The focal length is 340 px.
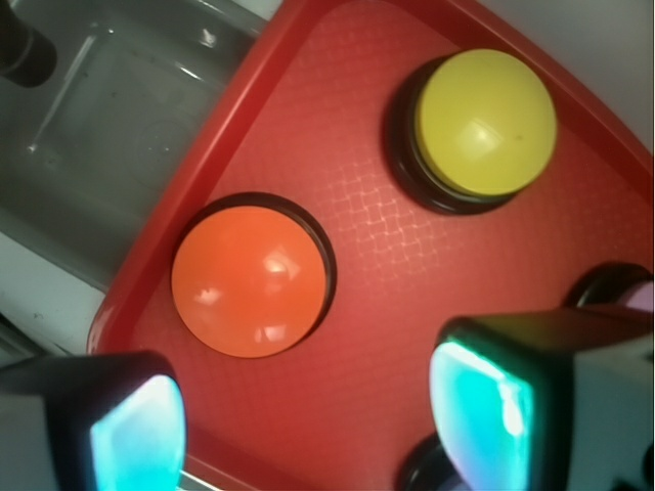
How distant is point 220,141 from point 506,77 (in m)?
0.137

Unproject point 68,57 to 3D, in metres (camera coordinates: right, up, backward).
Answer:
(-0.135, 0.107, -0.172)

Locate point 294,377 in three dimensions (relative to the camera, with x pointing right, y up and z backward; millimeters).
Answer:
(-9, -72, -188)

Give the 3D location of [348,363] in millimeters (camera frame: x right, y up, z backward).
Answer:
(21, -64, -189)

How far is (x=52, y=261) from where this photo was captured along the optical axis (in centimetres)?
17.9

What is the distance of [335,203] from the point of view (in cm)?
18.3

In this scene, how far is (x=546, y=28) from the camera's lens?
182 mm

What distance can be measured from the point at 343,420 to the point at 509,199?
152 mm

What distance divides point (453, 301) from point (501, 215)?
0.056m

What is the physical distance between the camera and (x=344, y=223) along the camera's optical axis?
0.184m

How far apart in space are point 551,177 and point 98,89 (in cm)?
26.0

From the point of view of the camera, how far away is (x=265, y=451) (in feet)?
0.625

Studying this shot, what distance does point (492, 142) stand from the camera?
0.489ft

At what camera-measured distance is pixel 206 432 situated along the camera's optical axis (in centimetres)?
18.7

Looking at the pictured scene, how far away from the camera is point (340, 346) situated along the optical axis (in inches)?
7.42

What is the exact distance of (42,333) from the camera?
0.180m

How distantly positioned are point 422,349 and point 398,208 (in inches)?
3.20

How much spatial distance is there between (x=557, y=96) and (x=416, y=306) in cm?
14.5
